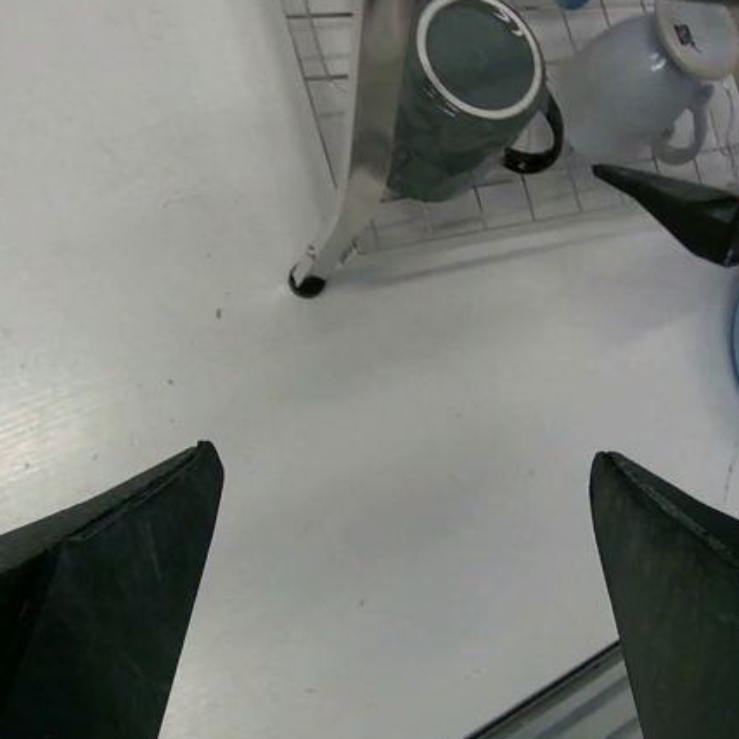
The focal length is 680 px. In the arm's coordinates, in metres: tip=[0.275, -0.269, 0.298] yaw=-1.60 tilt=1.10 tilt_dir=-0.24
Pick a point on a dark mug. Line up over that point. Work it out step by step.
Dark mug: pixel (473, 82)
Where the gripper would land: (244, 488)
Error right in the image ≈ 0.086 m
Error up in the image ≈ 0.207 m
Image right, in the arm's axes = (cos(yaw), sin(yaw)) = (cos(-1.60), sin(-1.60)) = (-0.029, -1.000)
Image up, in the arm's axes = (-sin(yaw), cos(yaw)) = (1.000, -0.029)
Move = error right × image right + error up × image up = 0.086 × (-0.029, -1.000) + 0.207 × (1.000, -0.029) = (0.205, -0.092) m
Target = tip + move = (0.275, -0.269) + (0.205, -0.092) = (0.480, -0.361) m
Distance to move = √(0.205² + (-0.092)²) = 0.225 m
Lined up before moving (within 0.02 m)? 0.225 ≥ 0.02, so no
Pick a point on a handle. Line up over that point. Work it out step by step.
Handle: pixel (668, 153)
Where the gripper would land: (244, 488)
Error right in the image ≈ 0.274 m
Error up in the image ≈ 0.243 m
Image right, in the arm's axes = (cos(yaw), sin(yaw)) = (cos(-1.60), sin(-1.60)) = (-0.029, -1.000)
Image up, in the arm's axes = (-sin(yaw), cos(yaw)) = (1.000, -0.029)
Move = error right × image right + error up × image up = 0.274 × (-0.029, -1.000) + 0.243 × (1.000, -0.029) = (0.235, -0.281) m
Target = tip + move = (0.275, -0.269) + (0.235, -0.281) = (0.510, -0.550) m
Distance to move = √(0.235² + (-0.281)²) = 0.366 m
Lined up before moving (within 0.02 m)? 0.366 ≥ 0.02, so no
